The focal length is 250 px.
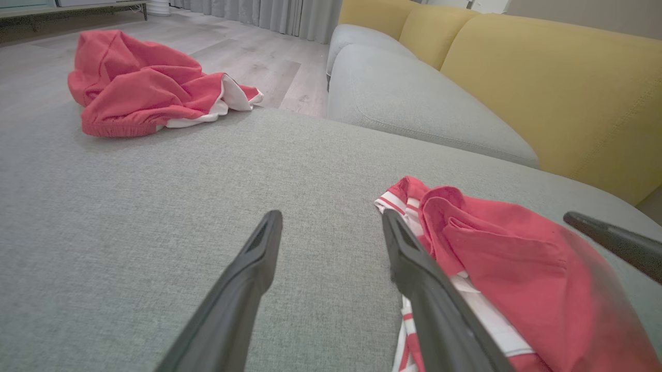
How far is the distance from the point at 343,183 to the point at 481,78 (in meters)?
1.155

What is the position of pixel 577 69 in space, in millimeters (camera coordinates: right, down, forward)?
(687, -357, 665)

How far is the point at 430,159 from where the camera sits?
1.229ft

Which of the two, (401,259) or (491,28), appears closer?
(401,259)

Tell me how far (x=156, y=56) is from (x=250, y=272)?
33.0 cm

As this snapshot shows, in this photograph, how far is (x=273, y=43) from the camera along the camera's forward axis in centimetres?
255.3

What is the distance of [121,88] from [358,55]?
1.075 meters

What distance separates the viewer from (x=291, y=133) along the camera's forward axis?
345 mm

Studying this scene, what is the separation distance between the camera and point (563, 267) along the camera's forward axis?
18.7cm

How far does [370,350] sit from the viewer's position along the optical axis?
0.160 m

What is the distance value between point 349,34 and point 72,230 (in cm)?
197.6

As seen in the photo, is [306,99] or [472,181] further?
[306,99]

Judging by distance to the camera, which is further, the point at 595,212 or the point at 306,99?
the point at 306,99

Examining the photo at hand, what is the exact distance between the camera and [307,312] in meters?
0.169

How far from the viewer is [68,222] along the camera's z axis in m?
0.177

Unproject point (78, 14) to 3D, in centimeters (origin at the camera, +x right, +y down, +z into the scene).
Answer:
(-202.5, -146.8, 186.9)

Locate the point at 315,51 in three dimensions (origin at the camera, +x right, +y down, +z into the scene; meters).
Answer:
(-0.175, -1.604, 2.750)

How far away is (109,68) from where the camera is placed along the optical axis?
0.791ft

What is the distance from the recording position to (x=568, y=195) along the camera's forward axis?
1.315ft

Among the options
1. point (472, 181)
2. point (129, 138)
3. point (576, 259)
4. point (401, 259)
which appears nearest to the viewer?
point (401, 259)

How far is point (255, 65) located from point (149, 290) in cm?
201.2

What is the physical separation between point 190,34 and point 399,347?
9.235 ft

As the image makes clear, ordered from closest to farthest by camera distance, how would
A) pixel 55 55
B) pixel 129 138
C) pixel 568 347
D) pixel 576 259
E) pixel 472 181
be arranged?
1. pixel 568 347
2. pixel 576 259
3. pixel 129 138
4. pixel 472 181
5. pixel 55 55
